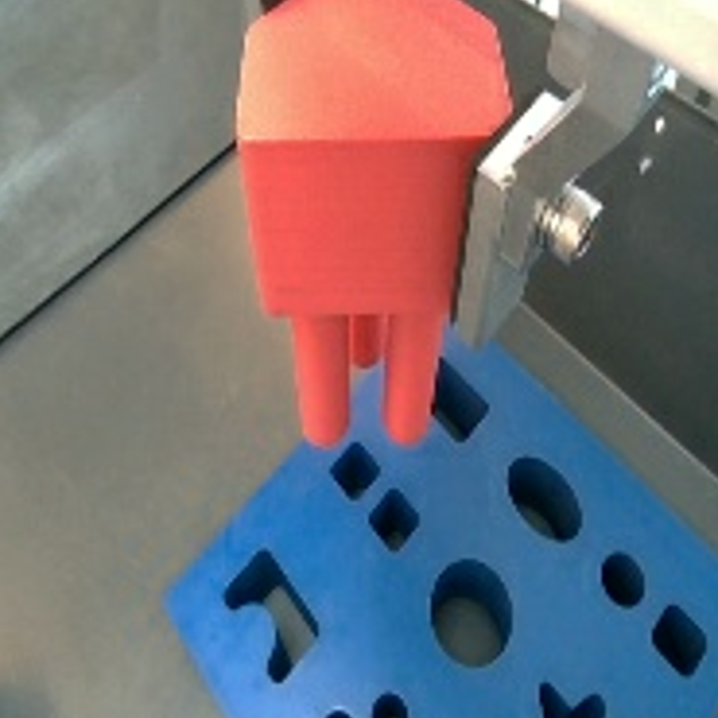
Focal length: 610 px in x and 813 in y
Estimate the distance from the camera to point [436, 502]. [m] Round it. Digits only. Answer: 0.35
Is the distance from the camera to point [242, 533] greater than the distance to point [448, 230]? Reply YES or NO. Answer: YES
Distance of point [308, 603] relative to point [533, 242]? [m] Round it. Digits only. Answer: 0.25
